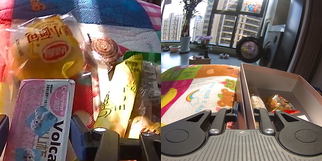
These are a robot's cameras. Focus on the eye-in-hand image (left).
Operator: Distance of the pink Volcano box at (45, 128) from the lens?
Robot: 0.122 metres
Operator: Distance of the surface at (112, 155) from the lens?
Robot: 0.078 metres
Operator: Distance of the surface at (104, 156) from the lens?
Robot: 0.077 metres
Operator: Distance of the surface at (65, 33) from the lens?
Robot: 0.203 metres
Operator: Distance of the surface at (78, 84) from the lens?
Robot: 0.224 metres
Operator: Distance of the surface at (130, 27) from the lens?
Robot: 0.297 metres
